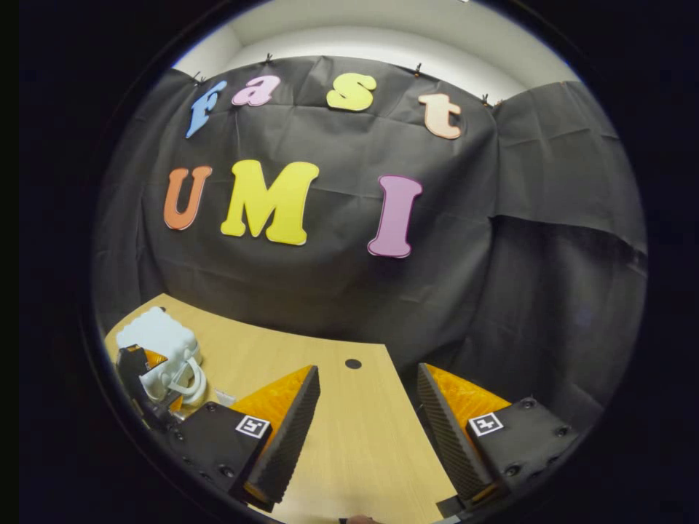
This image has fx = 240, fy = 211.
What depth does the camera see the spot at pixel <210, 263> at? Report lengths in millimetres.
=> About 794 millimetres.
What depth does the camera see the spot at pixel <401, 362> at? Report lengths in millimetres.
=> About 897 millimetres.
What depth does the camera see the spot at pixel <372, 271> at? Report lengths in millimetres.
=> About 807 millimetres.
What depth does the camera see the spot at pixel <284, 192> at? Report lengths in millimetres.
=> About 731 millimetres.
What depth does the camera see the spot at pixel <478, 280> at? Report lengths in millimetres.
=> About 895 millimetres.
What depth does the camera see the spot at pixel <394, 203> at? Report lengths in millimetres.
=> About 760 millimetres.
